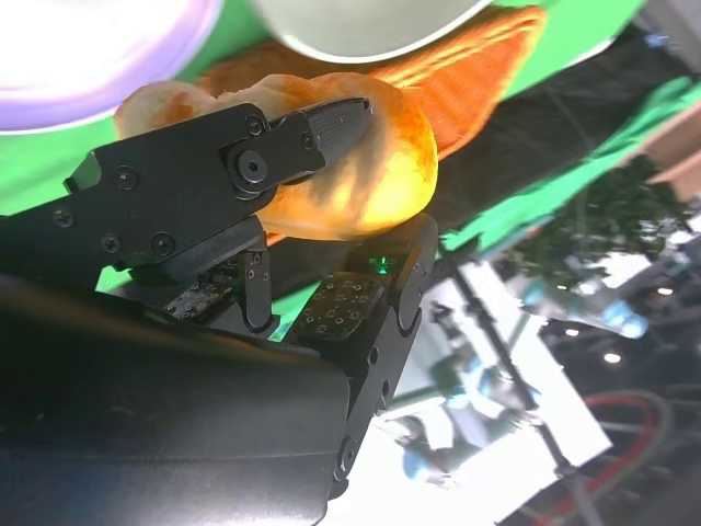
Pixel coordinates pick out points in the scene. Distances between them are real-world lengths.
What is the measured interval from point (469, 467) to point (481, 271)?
0.82 m

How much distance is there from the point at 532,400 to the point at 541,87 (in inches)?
27.25

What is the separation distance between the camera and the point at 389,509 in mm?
1752

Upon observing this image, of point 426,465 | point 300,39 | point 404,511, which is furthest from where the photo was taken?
point 404,511

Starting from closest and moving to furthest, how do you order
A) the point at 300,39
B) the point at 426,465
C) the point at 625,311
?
the point at 300,39 < the point at 625,311 < the point at 426,465

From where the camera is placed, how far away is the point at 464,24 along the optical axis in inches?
11.57

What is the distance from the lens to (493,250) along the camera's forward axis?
5.622 ft

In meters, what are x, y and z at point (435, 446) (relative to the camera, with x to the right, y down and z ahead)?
(0.292, 0.694, 1.587)

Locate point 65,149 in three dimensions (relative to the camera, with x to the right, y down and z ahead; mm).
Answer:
(-209, -80, 300)

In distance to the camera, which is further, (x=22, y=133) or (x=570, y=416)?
(x=570, y=416)

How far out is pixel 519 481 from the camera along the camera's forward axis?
1.77m

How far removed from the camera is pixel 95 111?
279mm

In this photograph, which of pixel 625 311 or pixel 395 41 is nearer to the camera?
pixel 395 41

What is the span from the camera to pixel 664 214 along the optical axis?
3.87 metres

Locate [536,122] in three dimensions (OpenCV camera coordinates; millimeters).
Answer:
(401, -314, 949)

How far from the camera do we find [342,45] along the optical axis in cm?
22.3

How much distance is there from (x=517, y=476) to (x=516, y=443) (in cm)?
30.4

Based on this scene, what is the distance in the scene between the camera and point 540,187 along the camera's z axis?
978mm

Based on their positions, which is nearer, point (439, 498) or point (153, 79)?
point (153, 79)

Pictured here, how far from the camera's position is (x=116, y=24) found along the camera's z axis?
240 mm

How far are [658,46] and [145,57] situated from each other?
1199mm

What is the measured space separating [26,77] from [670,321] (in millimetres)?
5349
